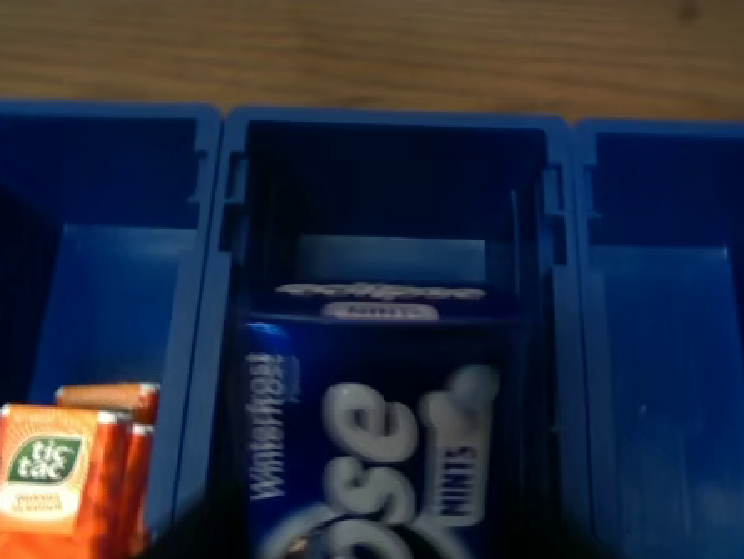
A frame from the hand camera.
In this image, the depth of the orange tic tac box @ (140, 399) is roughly 7.6 inches.
